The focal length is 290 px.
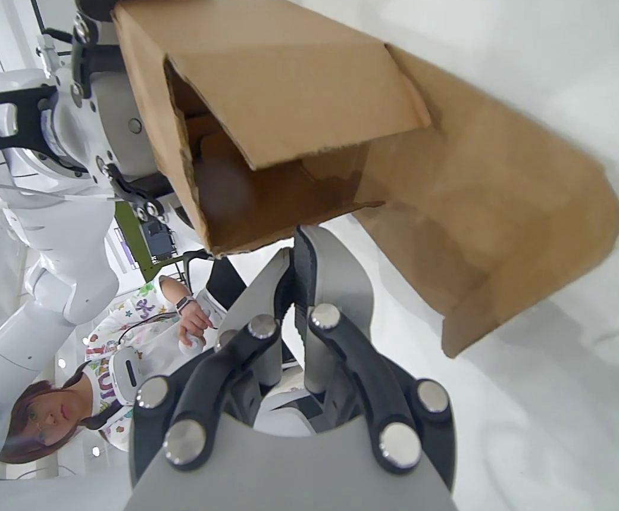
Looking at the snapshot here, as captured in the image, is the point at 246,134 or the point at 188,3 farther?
the point at 188,3

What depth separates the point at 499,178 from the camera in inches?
3.25

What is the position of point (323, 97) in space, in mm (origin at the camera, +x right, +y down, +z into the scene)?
(4, -46, 80)

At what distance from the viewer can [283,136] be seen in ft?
0.237

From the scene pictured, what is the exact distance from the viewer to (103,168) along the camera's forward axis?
0.513 ft

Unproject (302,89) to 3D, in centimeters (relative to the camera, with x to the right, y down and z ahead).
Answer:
(-0.2, -4.7, 7.8)

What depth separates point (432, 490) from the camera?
53 mm

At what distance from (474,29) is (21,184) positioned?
34.8 centimetres

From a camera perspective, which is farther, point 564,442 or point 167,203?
point 167,203

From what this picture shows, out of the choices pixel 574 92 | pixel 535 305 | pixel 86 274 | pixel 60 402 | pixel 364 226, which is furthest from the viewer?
pixel 60 402

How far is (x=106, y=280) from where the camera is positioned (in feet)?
1.468

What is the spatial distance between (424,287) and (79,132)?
0.213m

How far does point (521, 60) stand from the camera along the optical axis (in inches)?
2.60

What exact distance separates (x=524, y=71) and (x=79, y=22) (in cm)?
16.4

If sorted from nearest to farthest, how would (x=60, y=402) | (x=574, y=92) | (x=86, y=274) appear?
(x=574, y=92) < (x=86, y=274) < (x=60, y=402)

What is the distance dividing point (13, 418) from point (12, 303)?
593.3cm

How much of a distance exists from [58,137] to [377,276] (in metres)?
0.209

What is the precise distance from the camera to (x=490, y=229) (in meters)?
0.091

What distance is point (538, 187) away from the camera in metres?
0.075

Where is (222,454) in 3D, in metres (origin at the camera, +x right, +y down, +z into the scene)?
(-0.018, 0.040, 0.057)

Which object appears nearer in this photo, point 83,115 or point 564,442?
point 564,442

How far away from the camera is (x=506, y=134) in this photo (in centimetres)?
7.6
